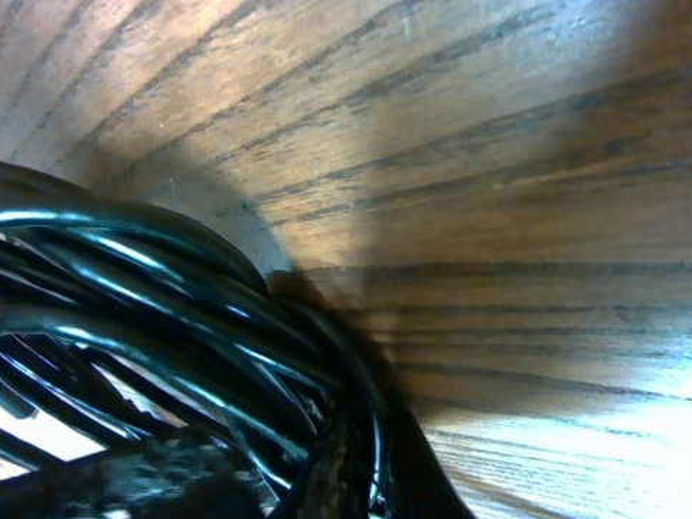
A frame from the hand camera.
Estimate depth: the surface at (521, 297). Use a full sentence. Looking through the camera, the surface at (521, 297) is about 6.4 centimeters away.
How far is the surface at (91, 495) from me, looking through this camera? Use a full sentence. The photo places the surface at (91, 495) at a depth of 8.5 centimeters.
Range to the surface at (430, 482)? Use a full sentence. The depth of the surface at (430, 482) is 6.2 centimeters.
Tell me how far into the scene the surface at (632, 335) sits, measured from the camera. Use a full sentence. The distance between the lens and the surface at (632, 335) is 5.8 centimeters.
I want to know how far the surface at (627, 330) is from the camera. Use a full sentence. The photo places the surface at (627, 330) at a depth of 5.8 centimeters.
